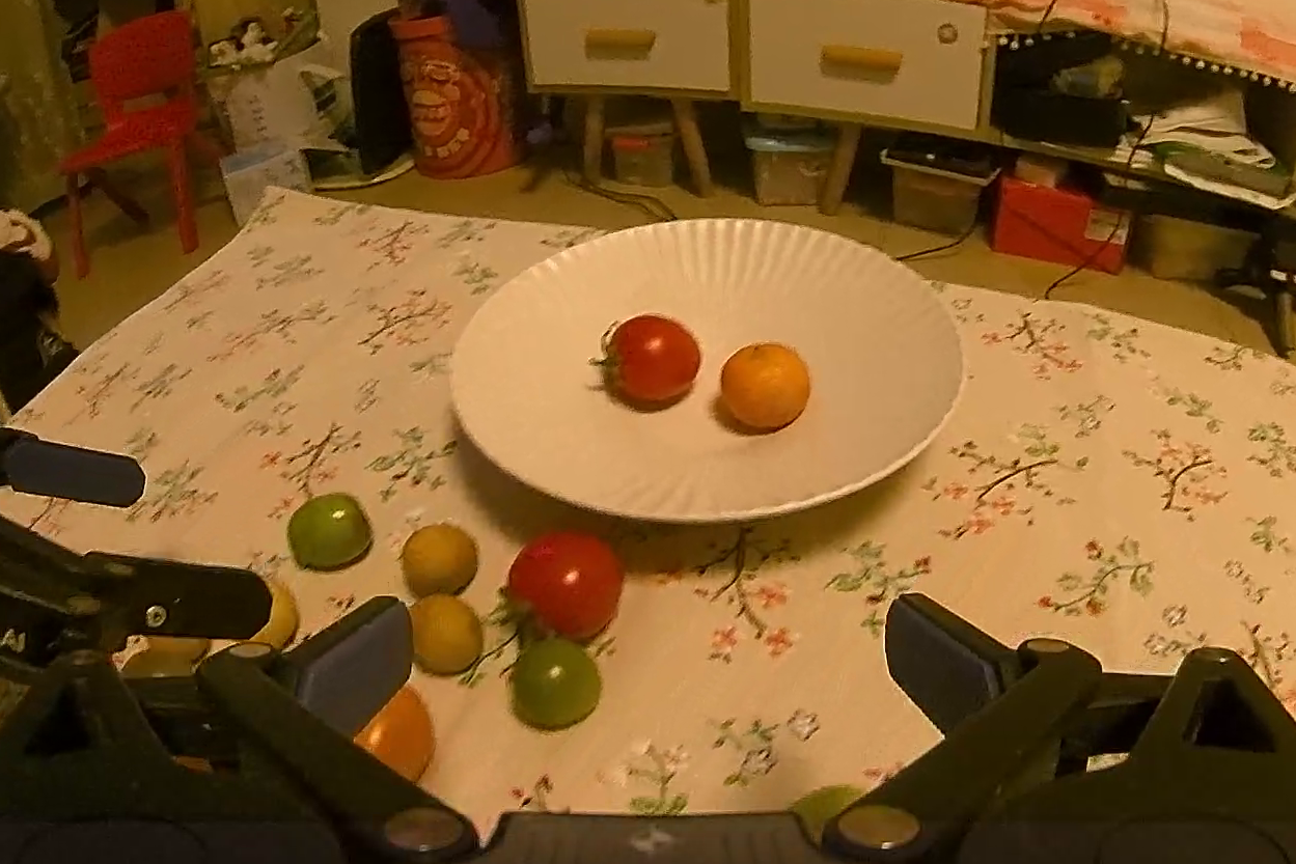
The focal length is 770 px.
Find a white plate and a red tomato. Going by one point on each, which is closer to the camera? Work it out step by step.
White plate: at (552, 301), depth ~ 36.7 cm
Red tomato: at (653, 360), depth ~ 32.4 cm
Depths: 32.4 < 36.7
Answer: red tomato
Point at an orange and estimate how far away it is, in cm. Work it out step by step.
Pixel: (765, 386)
Opposite edges: (759, 434), (771, 342)
Apparent size = sqrt((771 - 759)**2 + (434 - 342)**2) = 93 px
Physical size ~ 3.8 cm
Depth = focal length * physical size / apparent size = 770 * 3.8 / 93 = 31.5 cm
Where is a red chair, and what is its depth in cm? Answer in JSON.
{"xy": [137, 104], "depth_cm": 139.9}
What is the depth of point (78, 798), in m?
0.049
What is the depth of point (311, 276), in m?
0.481
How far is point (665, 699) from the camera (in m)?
0.231
